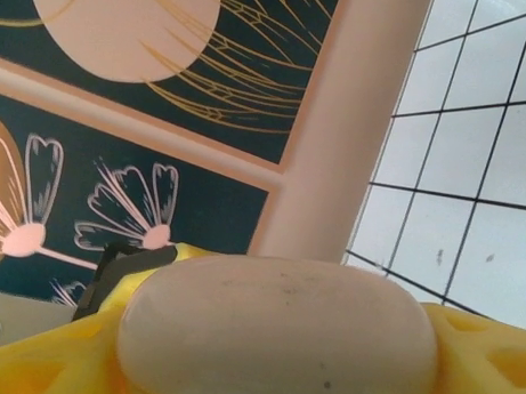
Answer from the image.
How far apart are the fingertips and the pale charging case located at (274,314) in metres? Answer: I'd put it at 0.024m.
